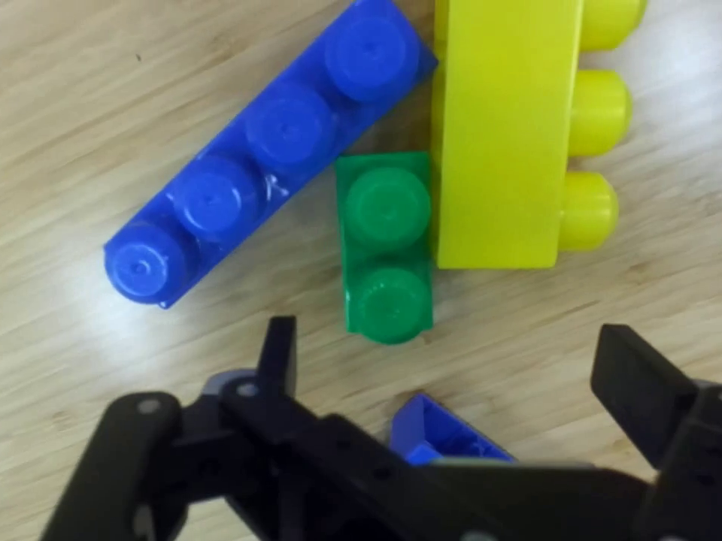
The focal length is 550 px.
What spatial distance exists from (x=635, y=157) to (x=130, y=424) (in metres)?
0.185

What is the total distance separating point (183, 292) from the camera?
19.7 cm

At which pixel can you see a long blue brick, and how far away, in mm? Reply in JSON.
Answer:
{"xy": [253, 158], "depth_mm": 174}

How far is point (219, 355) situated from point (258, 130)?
102mm

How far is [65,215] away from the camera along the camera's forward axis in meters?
0.206

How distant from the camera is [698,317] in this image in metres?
0.218

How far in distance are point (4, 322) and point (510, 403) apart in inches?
8.18

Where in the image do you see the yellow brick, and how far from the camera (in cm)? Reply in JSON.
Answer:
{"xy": [500, 135], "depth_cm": 16.7}

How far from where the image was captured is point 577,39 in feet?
0.523

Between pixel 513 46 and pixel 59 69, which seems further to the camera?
pixel 59 69

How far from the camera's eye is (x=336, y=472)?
0.084 metres

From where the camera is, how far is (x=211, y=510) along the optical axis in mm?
245

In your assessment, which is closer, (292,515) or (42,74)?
(292,515)

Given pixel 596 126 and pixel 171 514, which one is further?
pixel 596 126

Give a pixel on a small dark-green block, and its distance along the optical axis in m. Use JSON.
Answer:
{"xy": [388, 243], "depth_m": 0.171}

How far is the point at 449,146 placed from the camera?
0.552 feet

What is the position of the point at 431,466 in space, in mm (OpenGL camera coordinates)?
(13, -35, -99)

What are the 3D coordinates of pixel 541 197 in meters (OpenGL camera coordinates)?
(0.056, 0.023, -0.172)

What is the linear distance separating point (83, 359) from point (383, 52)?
17.0 centimetres

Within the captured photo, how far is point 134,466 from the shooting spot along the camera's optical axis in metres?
0.089
